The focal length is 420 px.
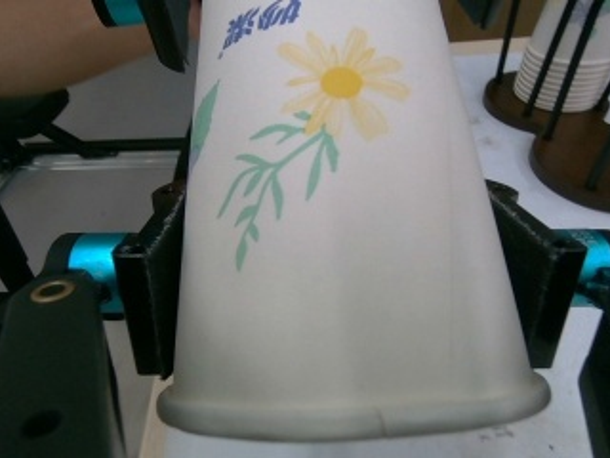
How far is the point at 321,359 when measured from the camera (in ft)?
0.19

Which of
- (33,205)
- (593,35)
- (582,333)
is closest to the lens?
(582,333)

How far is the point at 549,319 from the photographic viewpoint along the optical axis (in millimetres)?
77

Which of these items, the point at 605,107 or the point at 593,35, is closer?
the point at 593,35

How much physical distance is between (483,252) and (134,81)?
2.57m

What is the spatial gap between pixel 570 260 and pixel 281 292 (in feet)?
0.17

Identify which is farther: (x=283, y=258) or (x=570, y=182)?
(x=570, y=182)

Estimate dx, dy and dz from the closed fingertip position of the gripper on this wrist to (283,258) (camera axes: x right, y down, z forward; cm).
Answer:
(-1.0, -0.2, -5.2)

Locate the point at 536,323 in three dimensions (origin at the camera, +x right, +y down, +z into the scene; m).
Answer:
(0.043, 0.018, 0.077)

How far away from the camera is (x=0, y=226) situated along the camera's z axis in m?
0.53

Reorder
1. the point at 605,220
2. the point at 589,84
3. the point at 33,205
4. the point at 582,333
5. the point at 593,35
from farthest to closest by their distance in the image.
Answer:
the point at 33,205, the point at 589,84, the point at 593,35, the point at 605,220, the point at 582,333

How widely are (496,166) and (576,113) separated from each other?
0.10m

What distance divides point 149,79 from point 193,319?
8.380ft

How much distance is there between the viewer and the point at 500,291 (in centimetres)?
6.6

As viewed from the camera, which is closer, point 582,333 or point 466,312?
point 466,312

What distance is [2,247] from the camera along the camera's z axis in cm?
53.3

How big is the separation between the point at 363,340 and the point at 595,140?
373 mm

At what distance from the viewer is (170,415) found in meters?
0.06

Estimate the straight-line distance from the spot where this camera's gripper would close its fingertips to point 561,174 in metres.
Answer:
0.28

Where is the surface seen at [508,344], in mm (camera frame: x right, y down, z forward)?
(31, 18, 64)

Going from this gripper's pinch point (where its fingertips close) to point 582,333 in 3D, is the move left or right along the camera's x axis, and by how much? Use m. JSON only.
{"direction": "right", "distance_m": 0.147}

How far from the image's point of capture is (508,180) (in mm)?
326

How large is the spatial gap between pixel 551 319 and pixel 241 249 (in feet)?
0.19

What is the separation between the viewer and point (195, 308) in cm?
6.6

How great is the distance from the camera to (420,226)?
0.06 metres

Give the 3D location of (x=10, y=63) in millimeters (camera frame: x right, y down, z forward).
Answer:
(-236, -132, 324)

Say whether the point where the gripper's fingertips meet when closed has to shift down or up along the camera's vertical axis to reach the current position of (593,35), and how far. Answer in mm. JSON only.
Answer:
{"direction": "up", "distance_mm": 156}
